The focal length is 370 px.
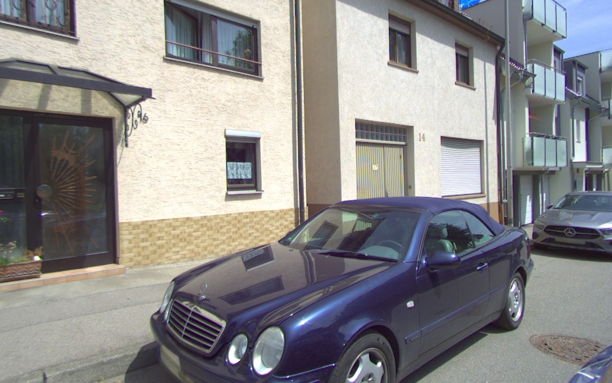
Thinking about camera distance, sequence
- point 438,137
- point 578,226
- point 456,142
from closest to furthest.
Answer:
point 578,226 → point 438,137 → point 456,142

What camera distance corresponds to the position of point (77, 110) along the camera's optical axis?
501cm

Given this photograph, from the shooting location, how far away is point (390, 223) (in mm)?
4316

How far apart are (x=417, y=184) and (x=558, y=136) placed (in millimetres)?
13002

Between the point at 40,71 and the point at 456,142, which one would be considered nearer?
the point at 40,71

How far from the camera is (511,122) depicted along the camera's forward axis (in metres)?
13.5

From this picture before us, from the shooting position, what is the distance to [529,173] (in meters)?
17.7

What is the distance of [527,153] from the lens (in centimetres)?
1509

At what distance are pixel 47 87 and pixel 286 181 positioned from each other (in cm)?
432

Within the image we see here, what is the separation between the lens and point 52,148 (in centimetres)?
486

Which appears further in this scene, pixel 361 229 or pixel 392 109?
pixel 392 109

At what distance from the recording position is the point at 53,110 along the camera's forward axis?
4804 mm

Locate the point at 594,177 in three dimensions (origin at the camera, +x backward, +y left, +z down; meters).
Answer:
(-25.08, -18.52, -0.89)

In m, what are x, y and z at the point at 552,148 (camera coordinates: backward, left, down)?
(-15.85, -10.08, -1.70)

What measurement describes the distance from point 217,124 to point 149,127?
4.04ft

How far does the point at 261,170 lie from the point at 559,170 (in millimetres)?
18812

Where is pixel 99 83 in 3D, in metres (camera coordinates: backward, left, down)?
(-4.28, 2.43, -1.22)

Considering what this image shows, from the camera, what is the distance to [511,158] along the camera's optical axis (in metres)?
13.5

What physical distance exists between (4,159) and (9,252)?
3.68 feet

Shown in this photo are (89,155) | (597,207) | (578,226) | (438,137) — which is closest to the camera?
(89,155)

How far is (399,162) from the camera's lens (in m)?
10.6

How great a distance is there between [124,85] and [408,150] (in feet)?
25.7

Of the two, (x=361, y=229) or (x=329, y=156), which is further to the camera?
(x=329, y=156)
